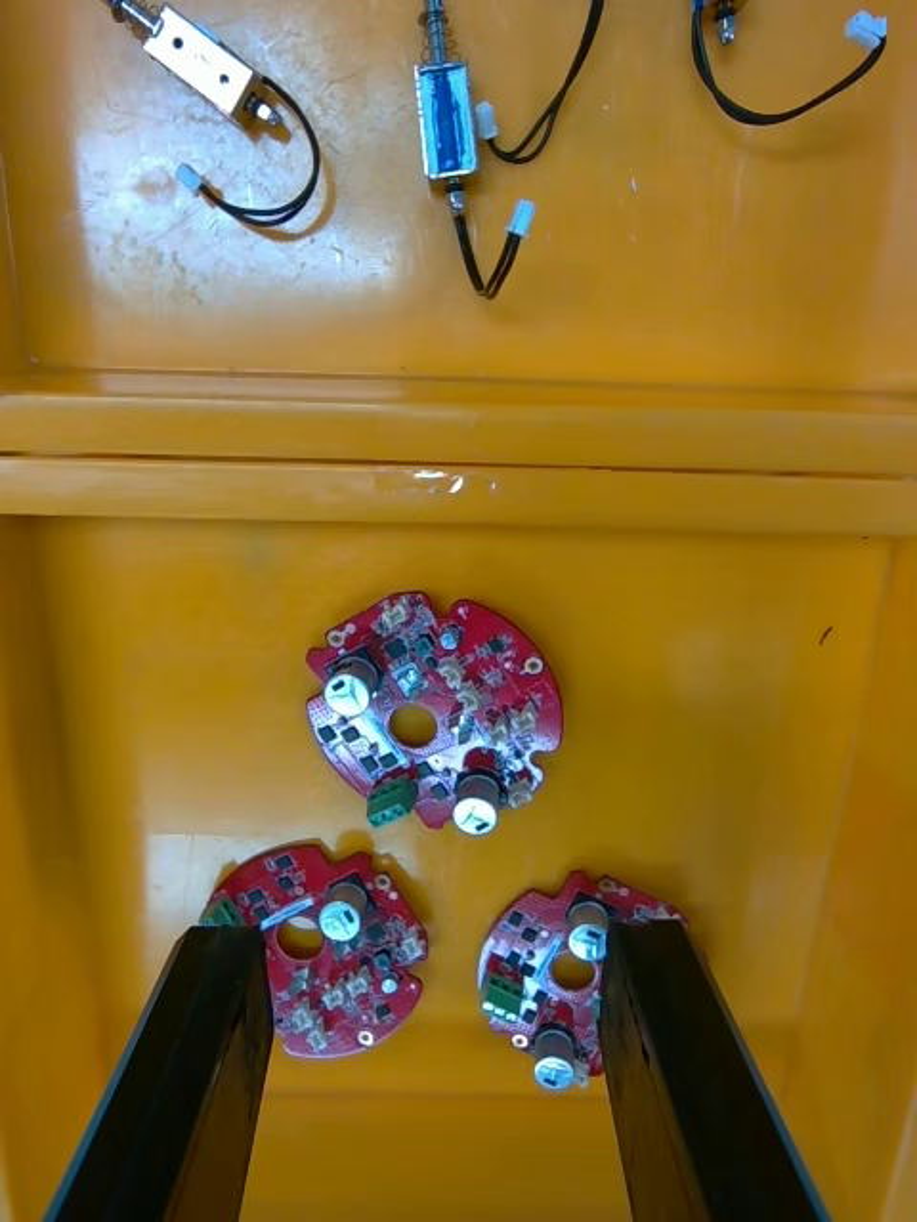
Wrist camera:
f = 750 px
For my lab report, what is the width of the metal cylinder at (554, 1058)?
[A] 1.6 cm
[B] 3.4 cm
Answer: [A]
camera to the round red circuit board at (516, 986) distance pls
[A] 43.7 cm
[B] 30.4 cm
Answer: [B]
